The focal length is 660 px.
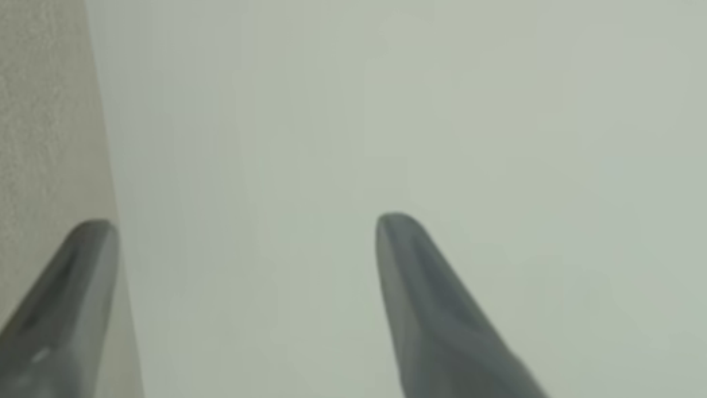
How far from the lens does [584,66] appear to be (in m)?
0.659

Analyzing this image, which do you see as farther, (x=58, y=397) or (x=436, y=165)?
(x=436, y=165)

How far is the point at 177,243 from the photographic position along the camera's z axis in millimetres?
748

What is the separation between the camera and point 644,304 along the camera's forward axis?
0.834 meters

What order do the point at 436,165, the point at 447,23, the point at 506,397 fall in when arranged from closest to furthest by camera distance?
1. the point at 506,397
2. the point at 447,23
3. the point at 436,165

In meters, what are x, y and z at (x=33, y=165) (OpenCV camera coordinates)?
(-0.148, -0.016, 0.291)

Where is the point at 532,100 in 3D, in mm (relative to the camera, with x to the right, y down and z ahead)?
(174, -97, 676)

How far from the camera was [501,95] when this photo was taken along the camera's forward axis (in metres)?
0.670

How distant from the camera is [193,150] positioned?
0.681 m

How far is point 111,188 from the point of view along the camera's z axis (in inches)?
16.24

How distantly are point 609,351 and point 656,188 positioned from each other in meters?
0.246

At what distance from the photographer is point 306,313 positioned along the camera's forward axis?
82.0 cm

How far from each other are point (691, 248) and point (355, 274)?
0.378 metres

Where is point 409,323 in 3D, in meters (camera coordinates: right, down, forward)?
(0.007, 0.017, 0.090)

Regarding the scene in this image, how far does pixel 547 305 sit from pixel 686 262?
6.29 inches

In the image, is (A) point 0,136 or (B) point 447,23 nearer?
(A) point 0,136

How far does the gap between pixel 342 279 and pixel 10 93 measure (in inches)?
22.06

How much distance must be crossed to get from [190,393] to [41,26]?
2.291 ft

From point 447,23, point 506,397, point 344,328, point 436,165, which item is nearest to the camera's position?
point 506,397

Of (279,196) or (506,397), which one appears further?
(279,196)

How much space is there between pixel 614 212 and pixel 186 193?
467 mm

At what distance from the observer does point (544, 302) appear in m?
0.828

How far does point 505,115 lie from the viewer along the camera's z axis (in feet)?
2.245
